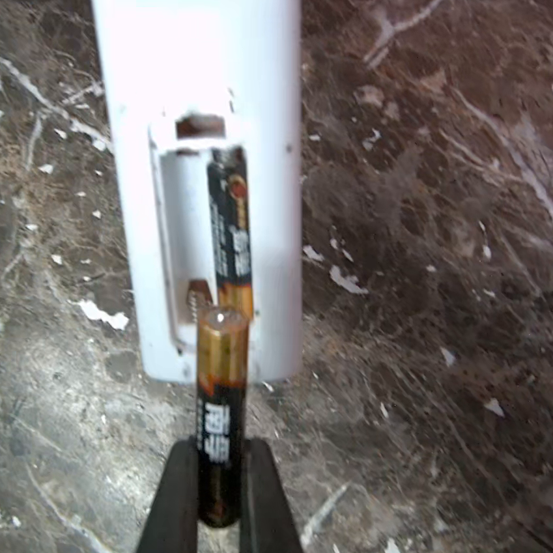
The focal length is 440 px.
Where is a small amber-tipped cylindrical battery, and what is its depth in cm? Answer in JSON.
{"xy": [221, 320], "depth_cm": 8.6}
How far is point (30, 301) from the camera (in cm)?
25.6
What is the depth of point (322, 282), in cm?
23.4
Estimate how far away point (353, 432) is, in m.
0.215
